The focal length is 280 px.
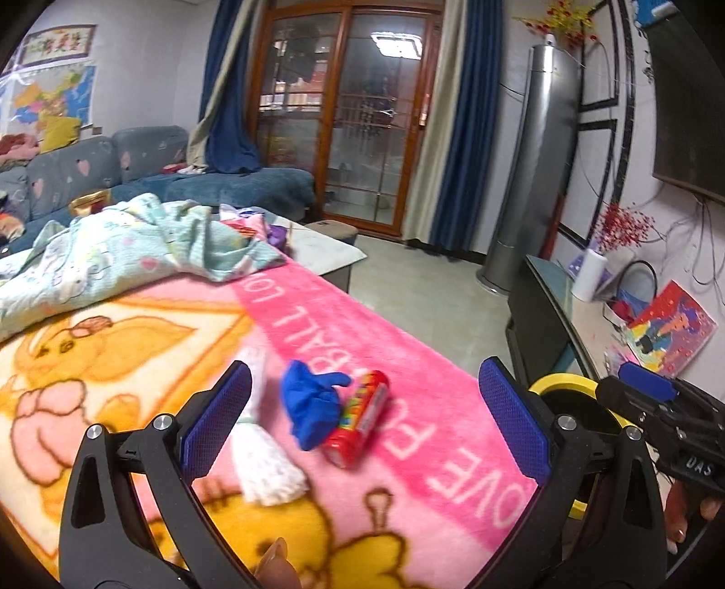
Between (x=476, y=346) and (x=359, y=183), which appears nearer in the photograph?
(x=476, y=346)

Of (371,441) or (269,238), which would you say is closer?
(371,441)

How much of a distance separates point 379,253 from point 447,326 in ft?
2.92

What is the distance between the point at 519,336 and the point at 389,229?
5.000 ft

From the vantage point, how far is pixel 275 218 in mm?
1142

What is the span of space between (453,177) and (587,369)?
1626 millimetres

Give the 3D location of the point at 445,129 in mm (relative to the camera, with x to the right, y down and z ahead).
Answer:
(587, -1166, 1676)

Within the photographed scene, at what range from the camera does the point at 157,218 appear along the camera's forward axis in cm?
38.5

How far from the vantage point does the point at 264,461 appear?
16.5 centimetres

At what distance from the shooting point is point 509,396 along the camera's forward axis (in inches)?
3.26

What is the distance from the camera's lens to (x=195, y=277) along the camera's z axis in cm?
40.6

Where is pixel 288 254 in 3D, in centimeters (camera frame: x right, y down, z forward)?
(-23.2, -12.7, 85.3)

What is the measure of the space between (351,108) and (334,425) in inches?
100.90

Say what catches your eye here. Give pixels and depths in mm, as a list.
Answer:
- light green quilt [134,253]: 337 mm
- red candy tube [360,419]: 206 mm
- bin [567,385]: 374 mm
- pink blanket [408,407]: 261 mm
- white wad [264,462]: 165 mm
- crumpled blue wrapper [312,404]: 190 mm

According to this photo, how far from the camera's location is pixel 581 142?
1.23m

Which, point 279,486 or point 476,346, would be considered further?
point 476,346

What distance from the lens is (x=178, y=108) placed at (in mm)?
2129

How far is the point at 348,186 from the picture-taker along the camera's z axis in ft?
8.01
